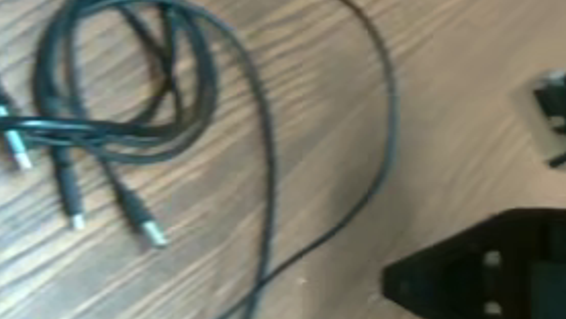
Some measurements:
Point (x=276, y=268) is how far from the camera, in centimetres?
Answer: I'd estimate 37.7 cm.
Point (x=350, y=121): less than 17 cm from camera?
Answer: no
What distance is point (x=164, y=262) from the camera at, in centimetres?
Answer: About 33.8 cm.
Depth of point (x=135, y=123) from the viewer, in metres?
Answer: 0.336 m or so.
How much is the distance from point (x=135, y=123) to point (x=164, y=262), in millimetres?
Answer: Looks like 71 mm.
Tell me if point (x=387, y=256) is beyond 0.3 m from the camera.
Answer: yes
